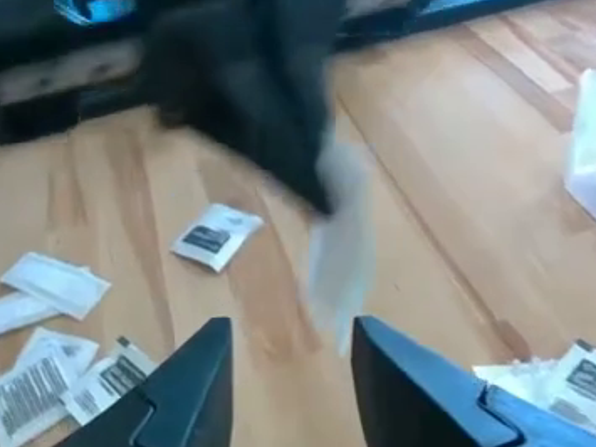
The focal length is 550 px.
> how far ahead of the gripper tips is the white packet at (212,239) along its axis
0.286 m.
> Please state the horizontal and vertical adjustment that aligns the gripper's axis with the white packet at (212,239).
Left by 0.040 m; down by 0.077 m.
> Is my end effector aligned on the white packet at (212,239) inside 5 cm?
Nope.
